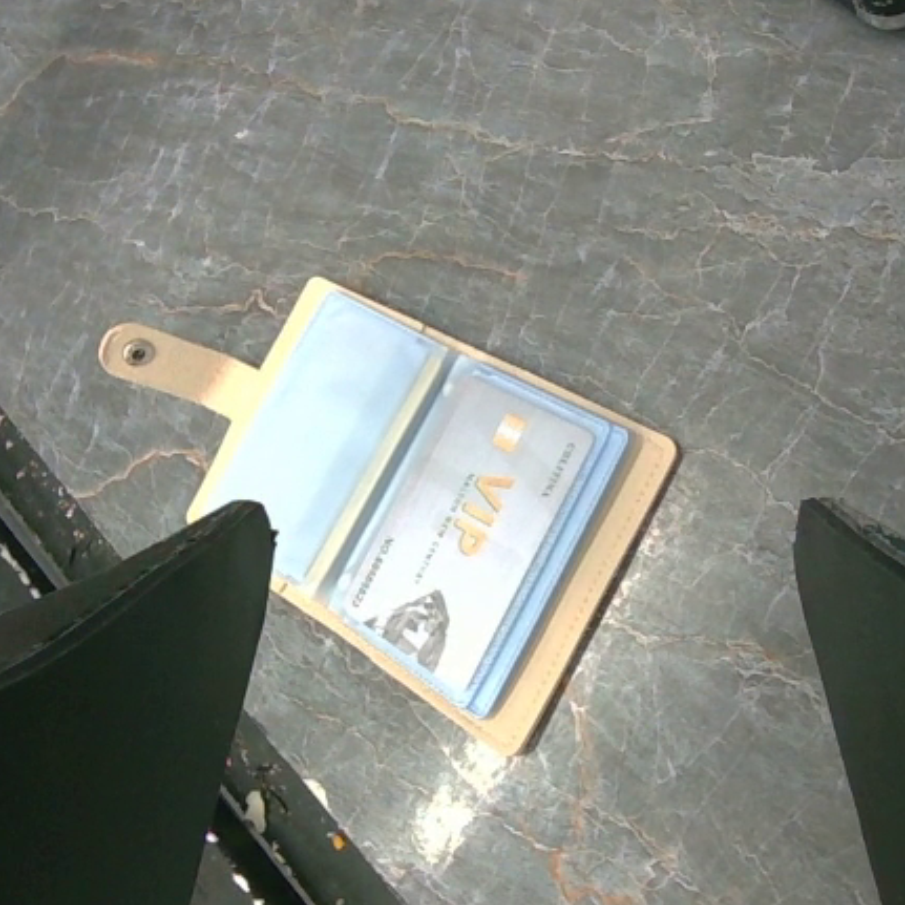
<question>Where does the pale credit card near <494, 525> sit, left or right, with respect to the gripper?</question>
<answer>left</answer>
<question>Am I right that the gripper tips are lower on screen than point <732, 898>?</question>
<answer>no</answer>
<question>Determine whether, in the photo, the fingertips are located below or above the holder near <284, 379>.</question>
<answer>below</answer>
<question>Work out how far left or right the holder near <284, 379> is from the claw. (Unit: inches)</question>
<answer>left by 3.6 inches</answer>
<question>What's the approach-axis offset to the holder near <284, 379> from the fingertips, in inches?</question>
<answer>5.4 inches</answer>
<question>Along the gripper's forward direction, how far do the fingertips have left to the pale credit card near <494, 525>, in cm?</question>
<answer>6.7 centimeters</answer>
